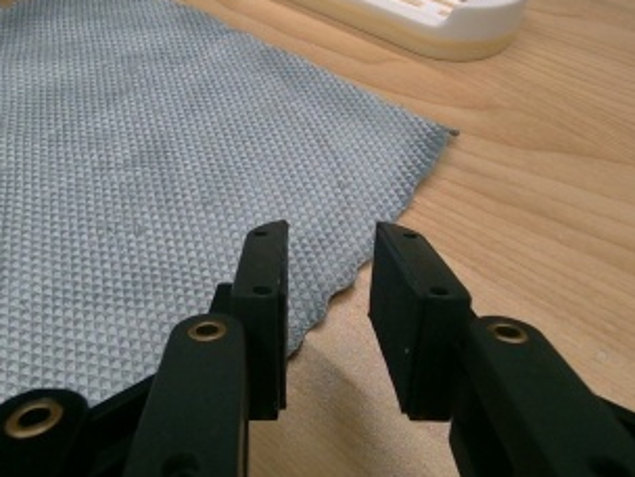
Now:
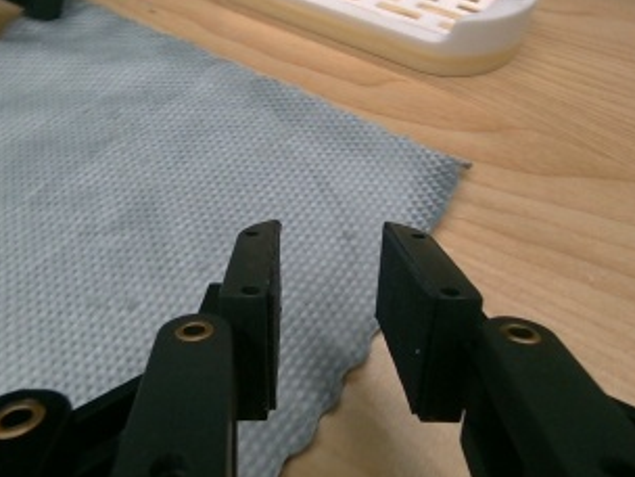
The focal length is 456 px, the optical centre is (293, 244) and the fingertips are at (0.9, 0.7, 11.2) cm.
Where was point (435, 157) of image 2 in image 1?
[426, 125]
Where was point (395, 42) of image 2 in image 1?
[398, 26]
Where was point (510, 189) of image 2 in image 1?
[493, 158]
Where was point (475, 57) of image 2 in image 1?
[470, 43]
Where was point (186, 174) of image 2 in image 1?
[196, 125]
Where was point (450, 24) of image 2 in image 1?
[449, 11]
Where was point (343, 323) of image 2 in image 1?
[333, 257]
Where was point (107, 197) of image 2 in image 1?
[121, 139]
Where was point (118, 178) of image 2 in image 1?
[132, 124]
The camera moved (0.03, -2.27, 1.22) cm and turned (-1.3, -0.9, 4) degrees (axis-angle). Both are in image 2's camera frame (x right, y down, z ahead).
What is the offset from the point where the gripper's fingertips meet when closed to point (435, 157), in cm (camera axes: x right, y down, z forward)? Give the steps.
In image 1: (426, 125)
Lens distortion: small
Without the rotation = (426, 125) rotated by (1.3, 0.9, -4) degrees = (426, 104)
Disparity in y = 104 − 157 = -53 px
Pixels from centre = 104 − 244 = -140 px
Depth = (focal length × move down − pixels from centre × move ahead) ÷ disparity = (456 × (-2.27) − (-140) × 1.22) ÷ (-53) = (-1035.12 − (-170.8)) ÷ (-53) = -864.32 ÷ (-53) = 16.3 cm
Right of the camera = (x − centre x) × depth ÷ focal length = (435 − 293) × 16.3 ÷ 456 = 5.1 cm
Down from the camera = (y − centre y) × depth ÷ focal length = (157 − 244) × 16.3 ÷ 456 = -3.1 cm
From the fingertips = (right, down, depth) − fingertips = (5.1, -3.1, 16.3) − (0.9, 0.7, 11.2) = (4.2, -3.8, 5.1) cm
Would the fingertips close on that exact spot? no
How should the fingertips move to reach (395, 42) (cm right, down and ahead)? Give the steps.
In image 1: (398, 26)
Lens distortion: small
Without the rotation = (398, 26) rotated by (1.3, 0.9, -4) degrees = (391, 5)
Disparity in y = 5 − 42 = -37 px
Pixels from centre = 5 − 244 = -239 px
Depth = (focal length × move down − pixels from centre × move ahead) ÷ disparity = (456 × (-2.27) − (-239) × 1.22) ÷ (-37) = (-1035.12 − (-291.58)) ÷ (-37) = -743.54 ÷ (-37) = 20.1 cm
Right of the camera = (x − centre x) × depth ÷ focal length = (395 − 293) × 20.1 ÷ 456 = 4.5 cm
Down from the camera = (y − centre y) × depth ÷ focal length = (42 − 244) × 20.1 ÷ 456 = -8.9 cm
From the fingertips = (right, down, depth) − fingertips = (4.5, -8.9, 20.1) − (0.9, 0.7, 11.2) = (3.6, -9.6, 8.9) cm
Would the fingertips close on that exact spot? no
